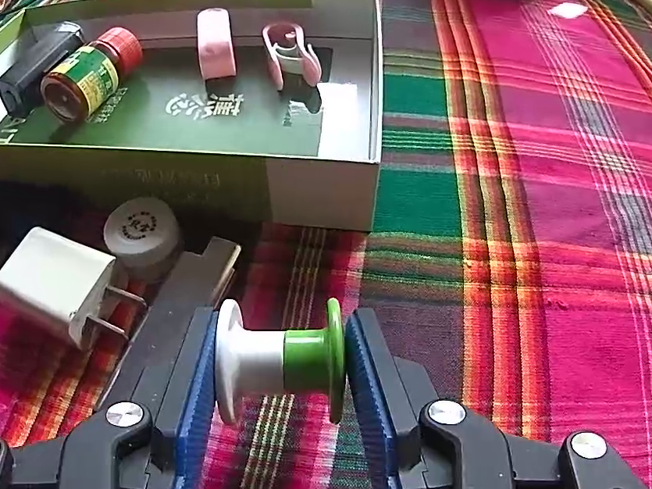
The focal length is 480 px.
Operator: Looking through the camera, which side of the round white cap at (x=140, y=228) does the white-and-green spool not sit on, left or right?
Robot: left
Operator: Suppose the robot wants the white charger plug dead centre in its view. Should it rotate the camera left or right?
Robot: left
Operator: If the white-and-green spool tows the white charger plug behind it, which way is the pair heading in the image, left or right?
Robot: right
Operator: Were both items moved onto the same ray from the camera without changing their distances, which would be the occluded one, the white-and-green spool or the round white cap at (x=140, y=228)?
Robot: the round white cap
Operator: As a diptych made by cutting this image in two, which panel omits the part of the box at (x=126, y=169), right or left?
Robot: right
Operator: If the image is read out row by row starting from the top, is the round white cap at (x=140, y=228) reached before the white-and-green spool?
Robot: yes
